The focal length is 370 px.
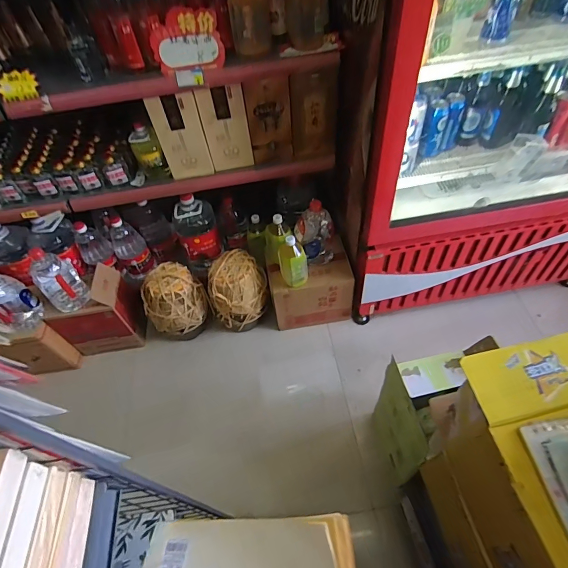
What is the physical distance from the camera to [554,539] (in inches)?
16.99

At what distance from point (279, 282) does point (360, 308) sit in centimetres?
35.2

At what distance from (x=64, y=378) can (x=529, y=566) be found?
152.8 cm

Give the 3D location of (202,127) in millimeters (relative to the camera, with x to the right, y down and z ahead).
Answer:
(-239, -457, 1090)

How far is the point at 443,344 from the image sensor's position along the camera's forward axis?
1.59m

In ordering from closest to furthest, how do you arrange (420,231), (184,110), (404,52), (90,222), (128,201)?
(404,52) → (184,110) → (420,231) → (128,201) → (90,222)

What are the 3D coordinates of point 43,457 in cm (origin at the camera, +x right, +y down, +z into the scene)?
(-23.6, 17.0, 36.5)

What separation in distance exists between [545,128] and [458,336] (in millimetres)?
842

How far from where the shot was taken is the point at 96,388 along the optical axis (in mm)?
1499

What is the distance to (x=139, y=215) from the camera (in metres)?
1.40

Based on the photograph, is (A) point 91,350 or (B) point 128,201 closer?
(B) point 128,201

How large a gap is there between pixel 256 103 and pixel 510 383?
3.050 ft

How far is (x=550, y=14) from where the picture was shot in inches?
38.91

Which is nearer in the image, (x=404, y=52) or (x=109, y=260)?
(x=404, y=52)

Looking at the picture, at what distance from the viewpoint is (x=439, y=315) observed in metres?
1.58

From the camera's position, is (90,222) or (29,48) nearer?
(29,48)

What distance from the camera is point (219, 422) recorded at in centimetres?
132.8

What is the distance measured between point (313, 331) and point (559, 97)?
1.05 metres

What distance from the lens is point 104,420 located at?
1.50 meters

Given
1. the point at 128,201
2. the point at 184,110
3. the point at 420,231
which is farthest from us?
the point at 128,201

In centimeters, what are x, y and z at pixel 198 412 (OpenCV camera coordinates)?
(-30.9, 46.4, 133.9)

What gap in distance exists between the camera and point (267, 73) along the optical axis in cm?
99.6

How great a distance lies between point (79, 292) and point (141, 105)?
2.131 feet
